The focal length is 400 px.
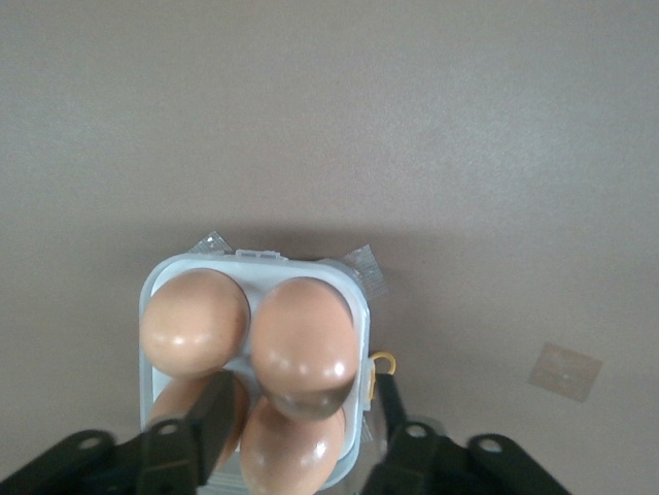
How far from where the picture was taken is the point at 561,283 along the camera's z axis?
0.19 metres

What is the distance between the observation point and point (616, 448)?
19.8 centimetres

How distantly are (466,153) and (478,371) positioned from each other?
0.356 ft

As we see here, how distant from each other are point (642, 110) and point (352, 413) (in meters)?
0.19

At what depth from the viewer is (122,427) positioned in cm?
22.6

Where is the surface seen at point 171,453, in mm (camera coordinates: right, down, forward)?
(-42, 54, 104)

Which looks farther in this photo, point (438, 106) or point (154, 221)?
point (154, 221)

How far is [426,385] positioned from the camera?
0.670 ft

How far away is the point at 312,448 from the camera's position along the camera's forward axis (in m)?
0.15

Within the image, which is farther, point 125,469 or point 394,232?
point 394,232

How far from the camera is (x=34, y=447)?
0.23 metres

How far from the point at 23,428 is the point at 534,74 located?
0.34 metres

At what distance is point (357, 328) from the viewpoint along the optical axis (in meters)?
0.17

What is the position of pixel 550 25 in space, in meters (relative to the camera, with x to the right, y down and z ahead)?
(0.099, -0.101, 0.178)

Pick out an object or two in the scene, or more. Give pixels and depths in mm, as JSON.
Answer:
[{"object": "egg", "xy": [292, 444], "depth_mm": 145}]

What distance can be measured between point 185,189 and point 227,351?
0.296ft

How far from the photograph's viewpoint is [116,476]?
4.04 inches

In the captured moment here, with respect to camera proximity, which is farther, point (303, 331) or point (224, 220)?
point (224, 220)
